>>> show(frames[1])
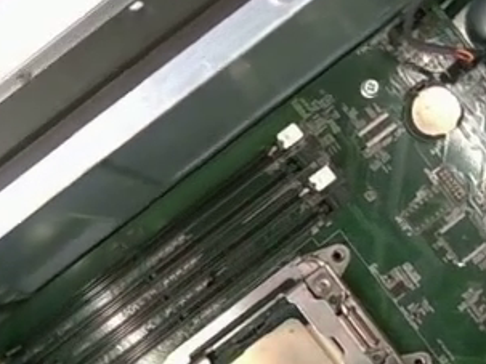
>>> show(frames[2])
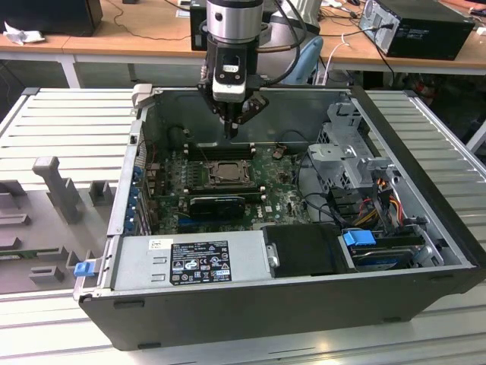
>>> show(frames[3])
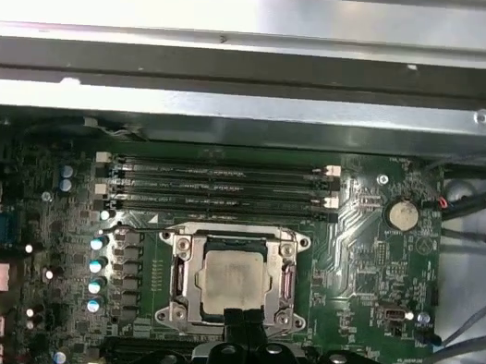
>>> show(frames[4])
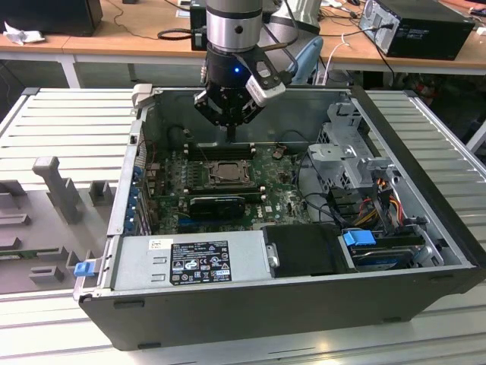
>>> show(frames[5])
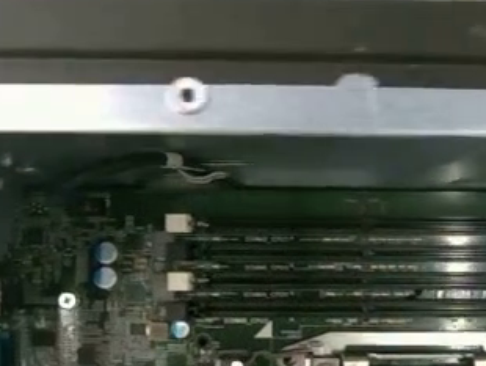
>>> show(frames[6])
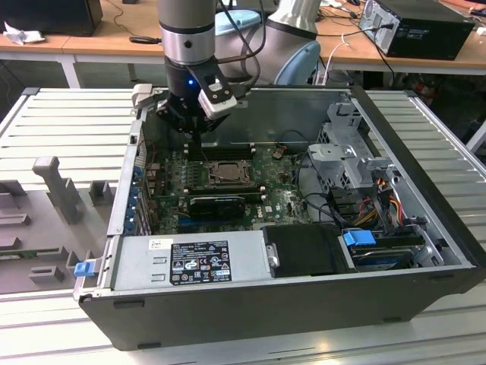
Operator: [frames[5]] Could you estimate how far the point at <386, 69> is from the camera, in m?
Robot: 0.087 m
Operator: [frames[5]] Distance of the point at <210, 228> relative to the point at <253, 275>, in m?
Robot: 0.023 m
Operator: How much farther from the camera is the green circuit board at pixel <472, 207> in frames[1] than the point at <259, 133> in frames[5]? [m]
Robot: 0.172 m
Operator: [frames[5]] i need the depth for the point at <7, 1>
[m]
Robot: 0.084 m
